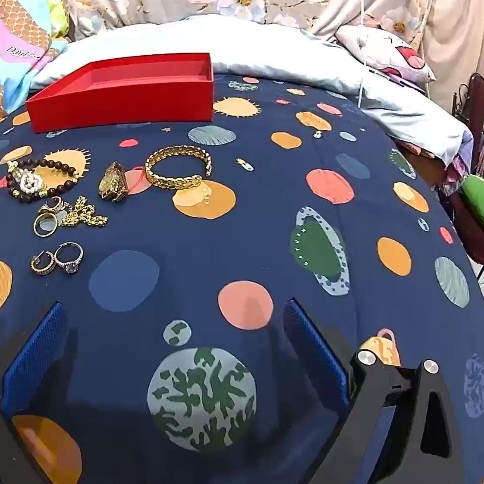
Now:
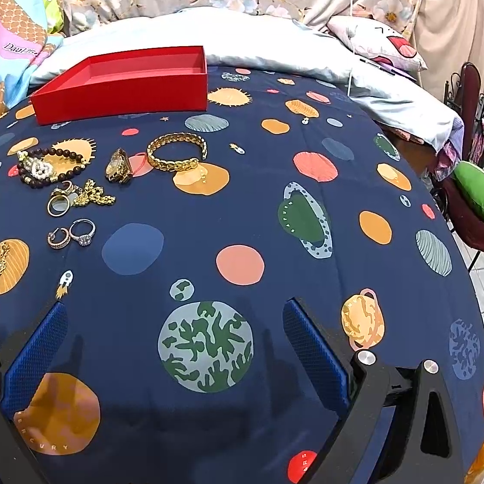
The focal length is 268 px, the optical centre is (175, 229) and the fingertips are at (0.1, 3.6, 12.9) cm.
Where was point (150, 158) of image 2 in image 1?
[148, 173]
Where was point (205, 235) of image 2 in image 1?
[207, 267]
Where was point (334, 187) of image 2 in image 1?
[350, 209]
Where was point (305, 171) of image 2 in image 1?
[319, 191]
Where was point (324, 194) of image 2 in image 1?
[340, 219]
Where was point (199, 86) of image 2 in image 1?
[204, 95]
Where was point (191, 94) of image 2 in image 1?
[196, 103]
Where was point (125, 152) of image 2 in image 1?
[121, 166]
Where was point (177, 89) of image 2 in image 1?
[181, 97]
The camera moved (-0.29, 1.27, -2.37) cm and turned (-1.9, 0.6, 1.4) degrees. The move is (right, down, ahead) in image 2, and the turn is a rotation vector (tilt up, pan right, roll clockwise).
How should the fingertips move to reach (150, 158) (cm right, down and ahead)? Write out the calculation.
Same point in image 1: (148, 173)
Lens distortion: small
With the camera's turn undone = (148, 173) rotated by (1.9, -0.6, -1.4) degrees = (143, 164)
Parallax in x = 143 − 150 = -7 px, too small to triangulate
Estimated depth ≈ 24.0 cm
Right of the camera ≈ -2.4 cm
Down from the camera ≈ -6.5 cm
Offset = (right, down, depth) − fingertips = (-2.4, -6.5, 24.0) − (0.1, 3.6, 12.9) = (-2.5, -10.1, 11.1) cm
Between the fingers? no
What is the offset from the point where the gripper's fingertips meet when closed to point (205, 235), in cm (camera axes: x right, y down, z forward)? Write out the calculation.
Same point in image 1: (207, 267)
Lens distortion: small
With the camera's turn undone = (207, 267) rotated by (1.9, -0.6, -1.4) degrees = (205, 257)
Parallax in y = 257 − 235 = 22 px
Pixels from centre = 257 − 229 = 28 px
Depth = (focal length × move down − pixels from centre × move ahead) ÷ parallax = (268 × 1.27 − 28 × (-2.37)) ÷ 22 = (340.36 − (-66.36)) ÷ 22 = 406.72 ÷ 22 = 18.5 cm
Right of the camera = (x − centre x) × depth ÷ focal length = (205 − 175) × 18.5 ÷ 268 = 2.1 cm
Down from the camera = (y − centre y) × depth ÷ focal length = (235 − 229) × 18.5 ÷ 268 = 0.4 cm
Offset = (right, down, depth) − fingertips = (2.1, 0.4, 18.5) − (0.1, 3.6, 12.9) = (2.0, -3.2, 5.6) cm
Between the fingers? no
